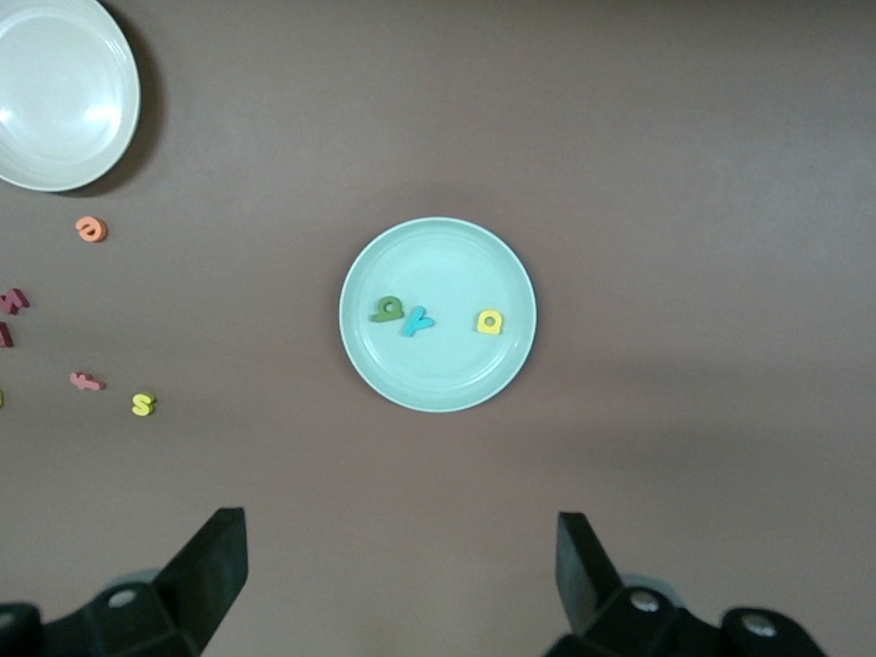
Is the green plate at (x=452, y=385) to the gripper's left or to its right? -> Right.
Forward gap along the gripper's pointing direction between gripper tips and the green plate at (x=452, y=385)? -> ~15.7in.
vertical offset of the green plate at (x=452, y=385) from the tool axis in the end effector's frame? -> Down by 1.8in.
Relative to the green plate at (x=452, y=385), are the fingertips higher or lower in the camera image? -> Lower.
